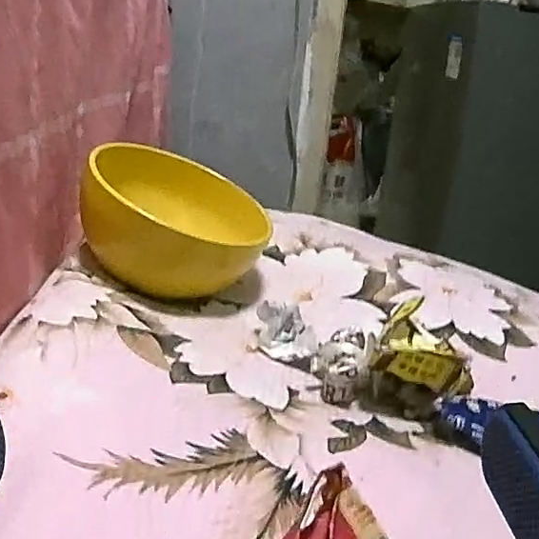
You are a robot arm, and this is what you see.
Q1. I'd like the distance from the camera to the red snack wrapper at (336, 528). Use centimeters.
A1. 20.3 cm.

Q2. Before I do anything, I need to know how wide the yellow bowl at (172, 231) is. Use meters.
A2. 0.121 m.

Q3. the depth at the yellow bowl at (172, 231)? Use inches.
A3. 13.6 in.

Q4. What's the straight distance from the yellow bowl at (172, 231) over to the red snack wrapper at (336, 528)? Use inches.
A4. 7.8 in.

